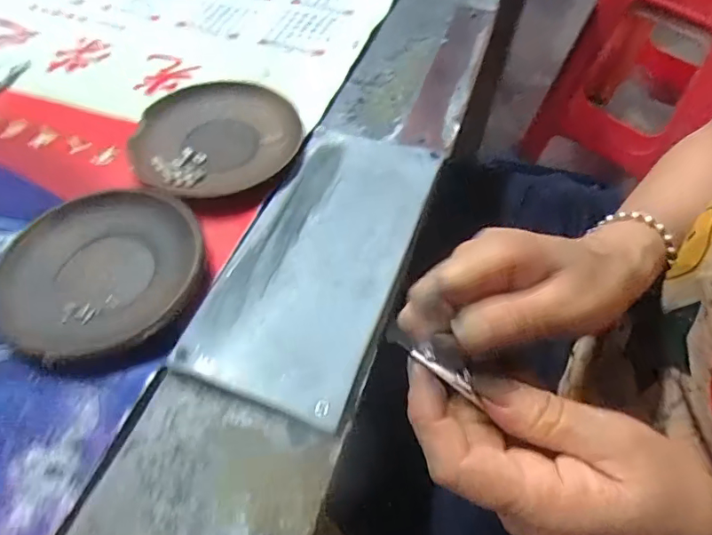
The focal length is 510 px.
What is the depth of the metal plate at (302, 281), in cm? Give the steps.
Edges: (360, 136), (253, 400)
Actual size: about 17.0 cm
Apparent size = sqrt((360 - 253)^2 + (400 - 136)^2) = 285 px
Distance = focal length * actual size / apparent size = 510 * 17.0 / 285 = 30.4 cm
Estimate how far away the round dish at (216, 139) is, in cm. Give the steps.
Edges: (129, 159), (299, 117)
Actual size: about 12.3 cm
Apparent size = sqrt((299 - 129)^2 + (159 - 117)^2) = 175 px
Distance = focal length * actual size / apparent size = 510 * 12.3 / 175 = 35.8 cm
